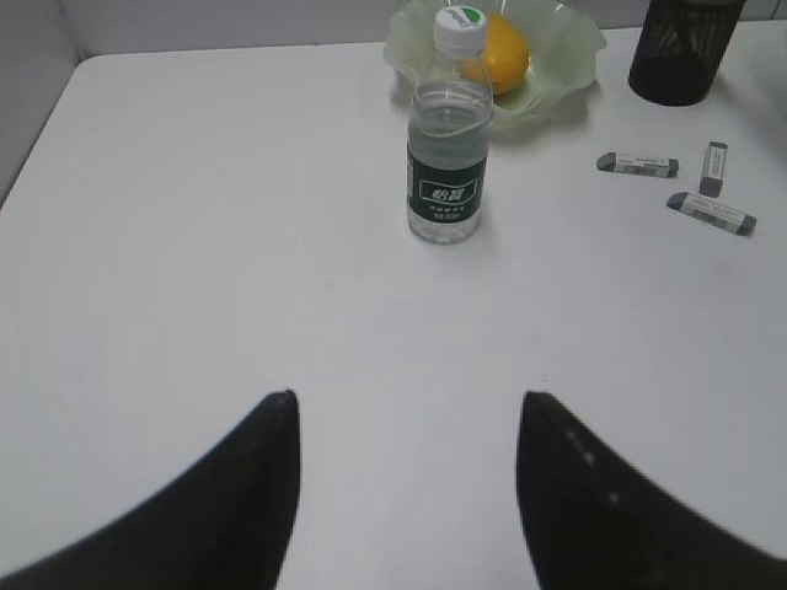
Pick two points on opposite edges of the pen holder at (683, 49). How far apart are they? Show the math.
Actual size ≈ 7.7 cm
Edges: (641, 34), (722, 58)
Size in pixels = √((722 − 641)² + (58 − 34)²) = 84 px
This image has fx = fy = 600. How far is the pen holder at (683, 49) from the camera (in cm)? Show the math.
Depth = focal length × actual size ÷ size in pixels = 600 × 7.7 ÷ 84 = 55.0 cm
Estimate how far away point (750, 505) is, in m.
0.339
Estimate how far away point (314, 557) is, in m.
0.325
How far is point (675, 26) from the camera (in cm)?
55.1
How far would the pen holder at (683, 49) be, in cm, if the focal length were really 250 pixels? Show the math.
Depth = focal length × actual size ÷ size in pixels = 250 × 7.7 ÷ 84 = 22.9 cm
